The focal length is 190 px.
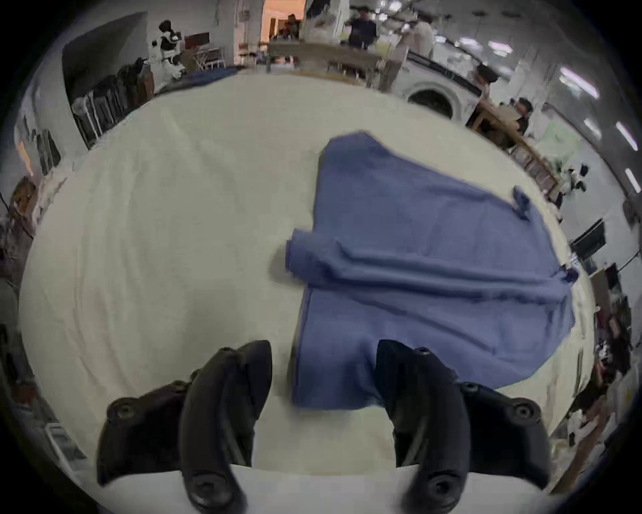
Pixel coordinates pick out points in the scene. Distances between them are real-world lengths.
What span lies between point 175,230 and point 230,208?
58mm

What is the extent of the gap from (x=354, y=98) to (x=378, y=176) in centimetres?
39.2

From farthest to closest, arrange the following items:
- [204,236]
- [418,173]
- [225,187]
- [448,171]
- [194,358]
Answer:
[448,171] → [418,173] → [225,187] → [204,236] → [194,358]

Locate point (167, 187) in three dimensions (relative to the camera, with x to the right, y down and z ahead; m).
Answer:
(-0.178, -0.081, 0.163)

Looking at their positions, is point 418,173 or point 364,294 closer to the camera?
point 364,294

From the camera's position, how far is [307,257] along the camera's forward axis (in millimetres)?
142

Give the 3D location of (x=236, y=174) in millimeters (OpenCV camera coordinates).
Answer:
(-93, -91, 184)

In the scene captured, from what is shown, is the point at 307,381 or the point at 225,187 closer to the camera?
the point at 307,381

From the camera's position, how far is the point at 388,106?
1.386ft

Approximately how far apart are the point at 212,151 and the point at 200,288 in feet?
0.611

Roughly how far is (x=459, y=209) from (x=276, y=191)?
24.2 cm

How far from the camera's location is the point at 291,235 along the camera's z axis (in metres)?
0.157

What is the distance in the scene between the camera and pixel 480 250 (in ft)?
0.635

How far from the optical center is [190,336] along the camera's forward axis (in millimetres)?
108

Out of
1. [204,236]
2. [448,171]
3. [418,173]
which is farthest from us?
[448,171]

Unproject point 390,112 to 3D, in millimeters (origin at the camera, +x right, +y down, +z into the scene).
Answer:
(180, -381, 385)

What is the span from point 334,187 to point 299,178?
0.039 m

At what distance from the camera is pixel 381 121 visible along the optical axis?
0.329 metres

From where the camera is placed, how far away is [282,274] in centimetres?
14.2

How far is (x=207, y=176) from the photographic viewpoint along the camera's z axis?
7.01 inches

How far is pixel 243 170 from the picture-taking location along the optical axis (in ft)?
0.617

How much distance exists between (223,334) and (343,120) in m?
0.368

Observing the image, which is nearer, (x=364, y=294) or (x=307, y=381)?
(x=307, y=381)
